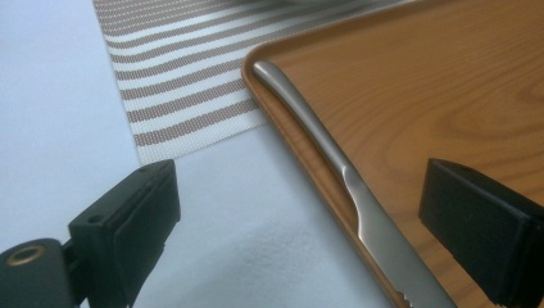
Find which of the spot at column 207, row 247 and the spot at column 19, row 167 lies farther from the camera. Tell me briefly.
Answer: The spot at column 19, row 167, it's more distant.
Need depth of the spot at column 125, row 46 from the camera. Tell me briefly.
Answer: Looks like 22 centimetres.
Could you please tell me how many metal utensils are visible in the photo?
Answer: There is one metal utensil visible.
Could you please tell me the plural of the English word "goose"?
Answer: Geese
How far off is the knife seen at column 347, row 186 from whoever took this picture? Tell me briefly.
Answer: It's about 14 centimetres away.
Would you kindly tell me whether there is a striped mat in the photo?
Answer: Yes, there is a striped mat in the photo.
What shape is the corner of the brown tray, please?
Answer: Rounded
